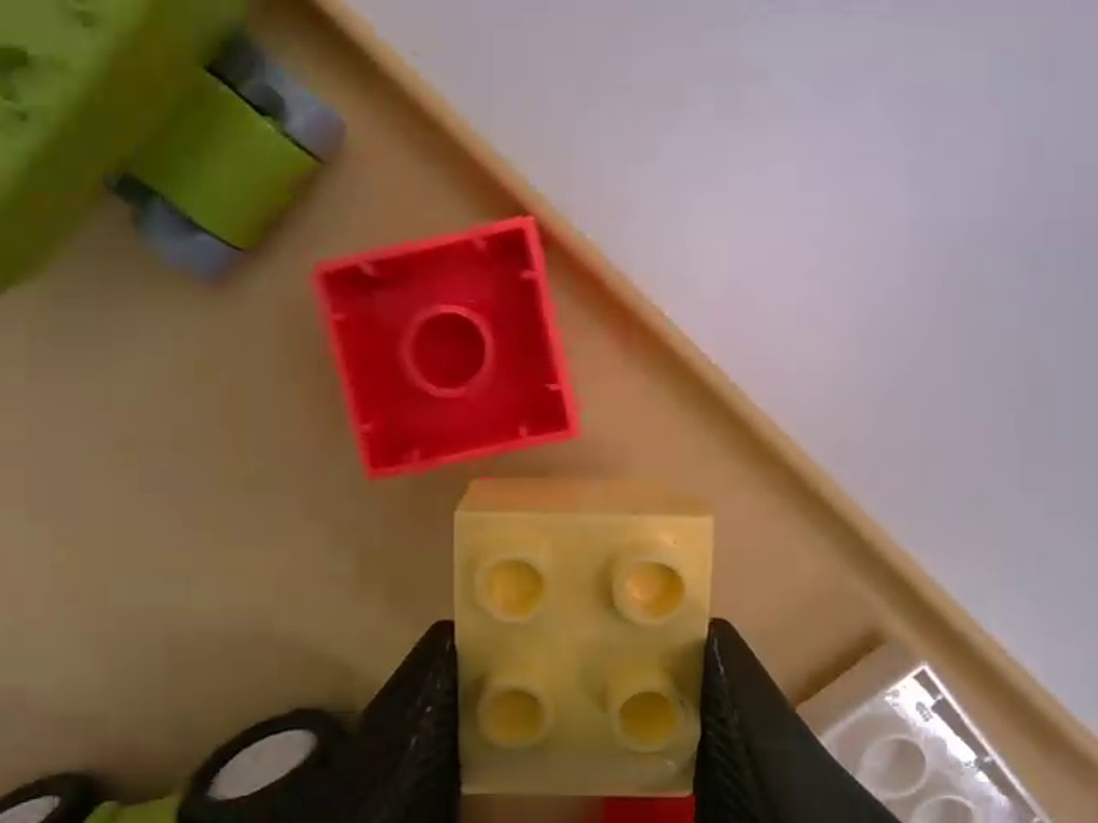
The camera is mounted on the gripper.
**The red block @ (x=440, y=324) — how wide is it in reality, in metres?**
0.031 metres

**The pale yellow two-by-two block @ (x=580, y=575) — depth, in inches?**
3.3 inches

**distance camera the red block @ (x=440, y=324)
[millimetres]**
101 millimetres

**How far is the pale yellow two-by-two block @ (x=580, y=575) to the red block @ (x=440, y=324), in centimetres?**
4.3 centimetres

